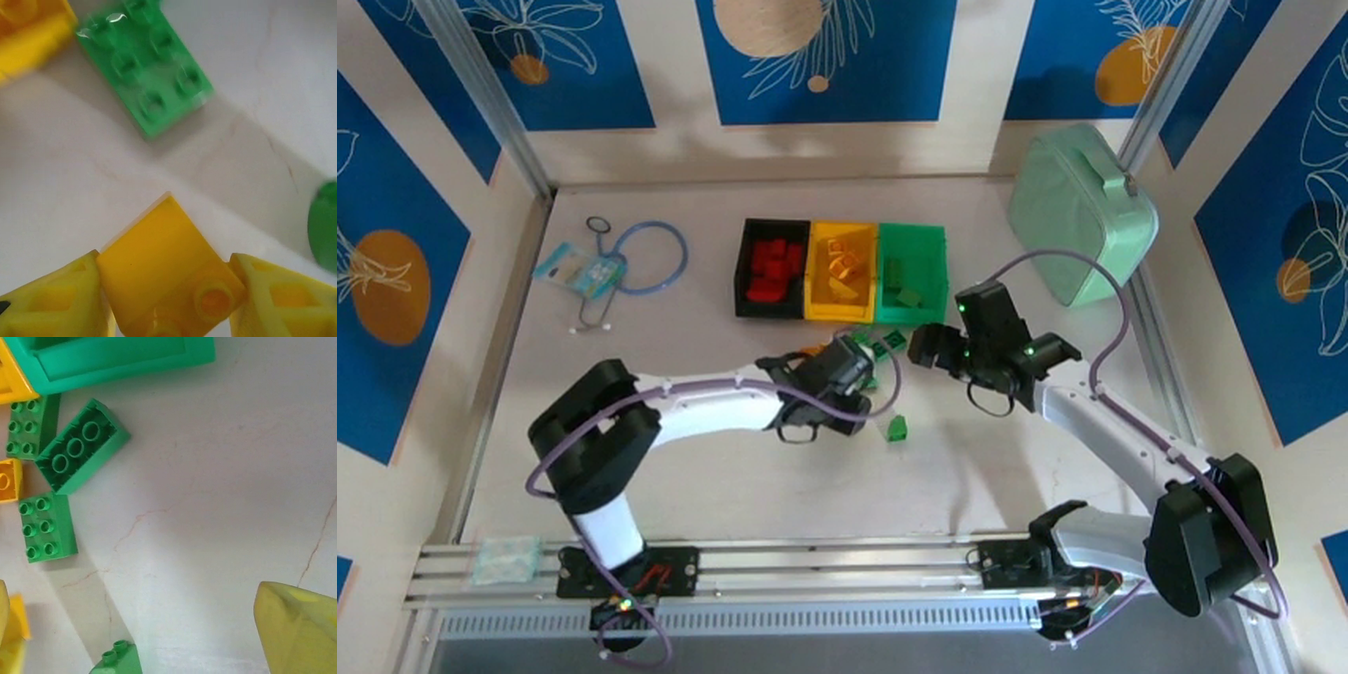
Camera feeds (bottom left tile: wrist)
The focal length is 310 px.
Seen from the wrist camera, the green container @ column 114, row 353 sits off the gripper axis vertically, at 6 cm up.
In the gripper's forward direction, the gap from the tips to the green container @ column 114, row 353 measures 13 cm.
